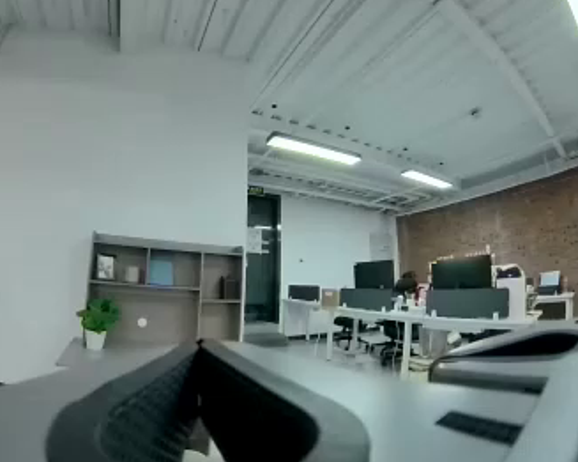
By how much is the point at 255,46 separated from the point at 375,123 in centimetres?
178.2

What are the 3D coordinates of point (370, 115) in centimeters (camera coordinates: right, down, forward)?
(97.5, -126.7, 299.5)

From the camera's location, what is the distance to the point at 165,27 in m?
1.51

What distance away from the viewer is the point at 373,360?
142.36 inches

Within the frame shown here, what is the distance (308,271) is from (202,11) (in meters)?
4.25

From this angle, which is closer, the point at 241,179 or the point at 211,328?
the point at 211,328

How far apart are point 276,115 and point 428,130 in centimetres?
196.4

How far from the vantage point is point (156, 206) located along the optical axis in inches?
57.34

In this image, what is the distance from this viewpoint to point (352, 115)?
297.5 cm

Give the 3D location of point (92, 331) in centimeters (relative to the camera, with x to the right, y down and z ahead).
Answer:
(-87.7, 50.8, 98.1)

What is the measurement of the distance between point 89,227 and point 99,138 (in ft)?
1.92

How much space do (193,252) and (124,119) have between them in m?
1.00

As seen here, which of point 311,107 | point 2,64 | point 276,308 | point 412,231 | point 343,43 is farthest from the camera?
point 412,231

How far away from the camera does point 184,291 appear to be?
1478 mm

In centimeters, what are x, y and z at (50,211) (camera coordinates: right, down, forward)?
(-133.0, -9.3, 109.7)

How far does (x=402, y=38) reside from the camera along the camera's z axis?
1904 mm

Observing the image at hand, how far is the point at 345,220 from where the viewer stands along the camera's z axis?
5.59 metres

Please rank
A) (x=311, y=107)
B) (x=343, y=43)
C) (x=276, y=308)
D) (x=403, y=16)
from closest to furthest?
(x=403, y=16)
(x=343, y=43)
(x=311, y=107)
(x=276, y=308)

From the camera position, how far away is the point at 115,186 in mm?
1331

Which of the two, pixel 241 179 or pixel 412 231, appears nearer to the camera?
pixel 241 179

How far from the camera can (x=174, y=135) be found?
1572mm

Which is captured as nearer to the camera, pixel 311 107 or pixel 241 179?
pixel 241 179

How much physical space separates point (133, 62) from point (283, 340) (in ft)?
13.39
